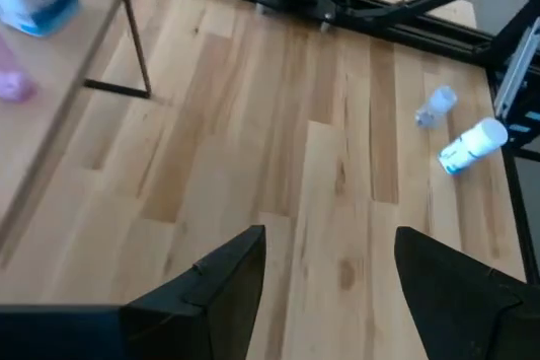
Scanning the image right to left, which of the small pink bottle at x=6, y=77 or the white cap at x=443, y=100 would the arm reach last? The small pink bottle
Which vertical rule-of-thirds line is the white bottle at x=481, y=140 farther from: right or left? Left
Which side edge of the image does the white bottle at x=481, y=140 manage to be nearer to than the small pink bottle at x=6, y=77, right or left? Right
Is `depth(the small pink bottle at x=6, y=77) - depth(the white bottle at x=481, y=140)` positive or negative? Negative
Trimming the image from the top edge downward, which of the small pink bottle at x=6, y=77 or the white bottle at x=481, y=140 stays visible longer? The white bottle
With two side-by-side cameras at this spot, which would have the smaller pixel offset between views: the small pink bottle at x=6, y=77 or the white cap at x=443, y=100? The white cap
